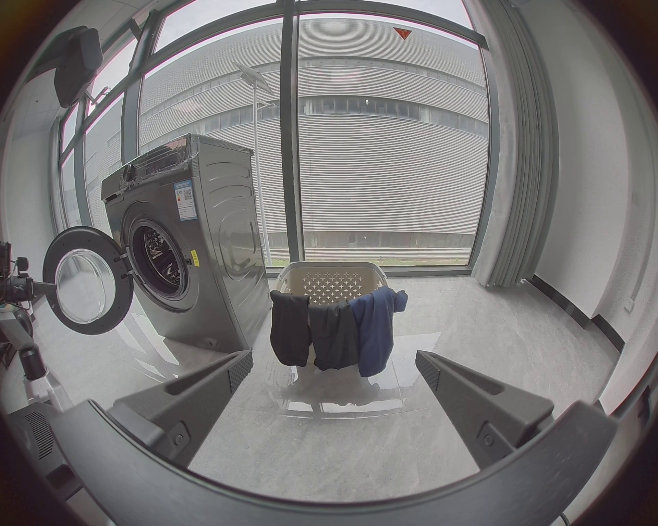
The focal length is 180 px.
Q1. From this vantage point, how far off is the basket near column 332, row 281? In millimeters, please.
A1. 768 mm

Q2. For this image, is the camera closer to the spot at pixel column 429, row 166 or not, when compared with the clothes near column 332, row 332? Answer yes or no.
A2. no

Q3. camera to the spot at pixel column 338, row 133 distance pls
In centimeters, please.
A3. 96.9 cm

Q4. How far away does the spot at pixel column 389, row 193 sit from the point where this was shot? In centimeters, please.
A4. 112.7 cm

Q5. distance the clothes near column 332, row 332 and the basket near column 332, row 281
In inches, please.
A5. 11.2 in

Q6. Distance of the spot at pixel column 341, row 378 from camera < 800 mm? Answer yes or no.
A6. yes

